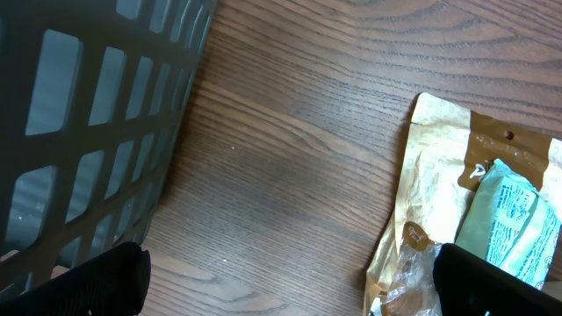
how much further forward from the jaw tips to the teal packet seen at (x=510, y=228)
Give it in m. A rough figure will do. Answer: The forward distance from the fingertips along the approach axis to the teal packet seen at (x=510, y=228) is 0.08 m.
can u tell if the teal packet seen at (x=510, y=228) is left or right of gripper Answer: Relative to my fingers, the teal packet seen at (x=510, y=228) is on my right.
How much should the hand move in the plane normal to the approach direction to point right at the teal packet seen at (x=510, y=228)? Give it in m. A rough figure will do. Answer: Aligning the claw with the teal packet seen at (x=510, y=228) in the gripper's frame takes 0.16 m right and 0.06 m down.
